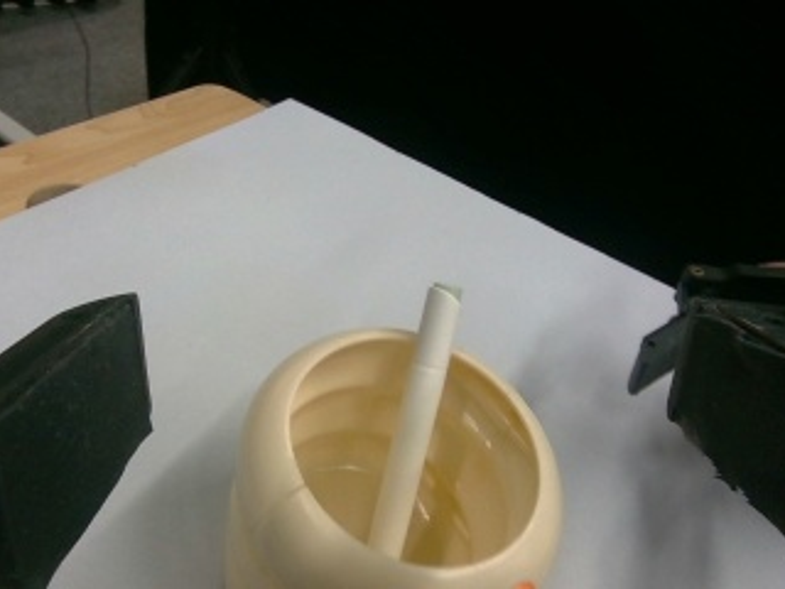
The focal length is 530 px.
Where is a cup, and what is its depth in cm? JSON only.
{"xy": [482, 538], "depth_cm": 20.6}
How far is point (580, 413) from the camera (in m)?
0.322
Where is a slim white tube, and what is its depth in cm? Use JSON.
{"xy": [403, 469], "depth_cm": 17.5}
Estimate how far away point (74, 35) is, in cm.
200.8
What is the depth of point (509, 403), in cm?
18.1
